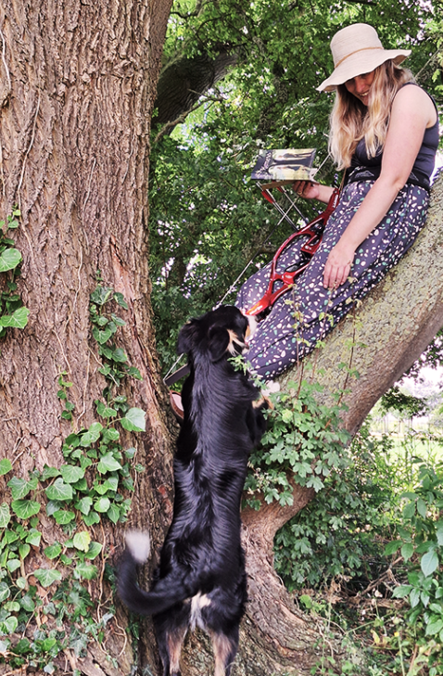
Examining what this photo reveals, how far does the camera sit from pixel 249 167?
5.11 metres

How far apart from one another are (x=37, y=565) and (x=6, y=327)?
0.85 m

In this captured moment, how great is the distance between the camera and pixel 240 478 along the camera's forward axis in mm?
2339

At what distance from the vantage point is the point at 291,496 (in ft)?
8.38

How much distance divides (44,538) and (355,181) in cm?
215

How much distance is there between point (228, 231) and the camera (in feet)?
18.0

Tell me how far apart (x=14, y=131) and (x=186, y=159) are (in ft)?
10.8

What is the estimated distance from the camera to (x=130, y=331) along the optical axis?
2.32 metres

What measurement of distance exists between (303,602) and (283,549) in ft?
0.93

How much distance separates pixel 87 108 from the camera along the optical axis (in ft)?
7.87

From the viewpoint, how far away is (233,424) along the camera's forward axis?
7.92 ft

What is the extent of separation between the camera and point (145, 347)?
7.91 ft

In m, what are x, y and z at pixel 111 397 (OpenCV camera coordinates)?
(-0.44, 0.24, 2.13)

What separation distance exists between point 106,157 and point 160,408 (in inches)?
46.1

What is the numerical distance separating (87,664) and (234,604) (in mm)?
601

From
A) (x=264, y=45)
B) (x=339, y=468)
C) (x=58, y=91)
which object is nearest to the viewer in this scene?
(x=58, y=91)

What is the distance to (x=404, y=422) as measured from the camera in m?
6.38

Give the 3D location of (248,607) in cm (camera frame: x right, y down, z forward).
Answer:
(13, 128, 253)

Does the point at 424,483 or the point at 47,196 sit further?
the point at 424,483

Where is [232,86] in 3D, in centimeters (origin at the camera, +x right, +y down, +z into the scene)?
(16, -390, 832)

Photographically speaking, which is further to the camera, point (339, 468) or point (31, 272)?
point (339, 468)

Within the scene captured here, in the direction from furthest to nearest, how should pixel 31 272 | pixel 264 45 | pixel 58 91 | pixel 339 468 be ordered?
1. pixel 264 45
2. pixel 339 468
3. pixel 58 91
4. pixel 31 272

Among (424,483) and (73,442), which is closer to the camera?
(73,442)
